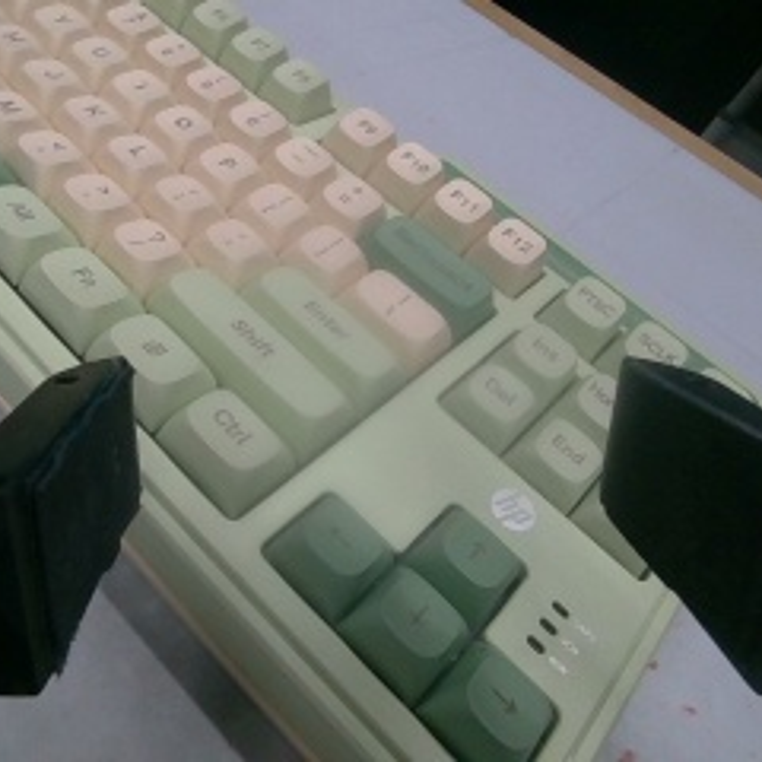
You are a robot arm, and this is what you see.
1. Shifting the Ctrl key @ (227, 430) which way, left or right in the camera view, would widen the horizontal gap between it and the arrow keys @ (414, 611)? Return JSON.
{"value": "left"}
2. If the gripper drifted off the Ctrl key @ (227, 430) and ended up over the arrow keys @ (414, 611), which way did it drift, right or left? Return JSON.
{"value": "right"}
